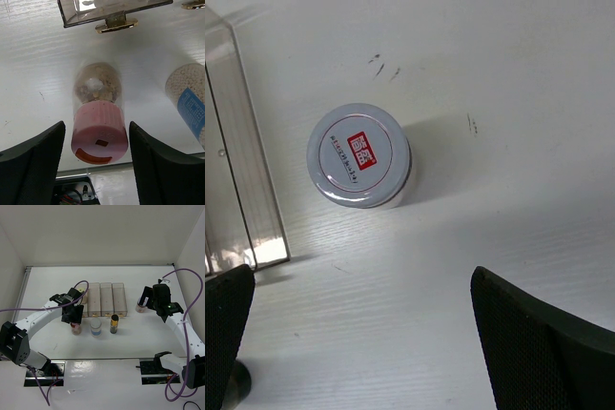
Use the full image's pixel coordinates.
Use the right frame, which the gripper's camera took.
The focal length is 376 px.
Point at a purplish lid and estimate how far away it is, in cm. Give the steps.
Pixel: (359, 155)
Opposite edges: (359, 104), (359, 207)
Apparent size = 207 − 104 = 103 px
True size ≈ 6.0 cm
Depth = focal length × true size / apparent size = 376 × 6.0 / 103 = 21.9 cm
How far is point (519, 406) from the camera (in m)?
0.098
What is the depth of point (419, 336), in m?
0.310
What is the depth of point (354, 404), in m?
0.323
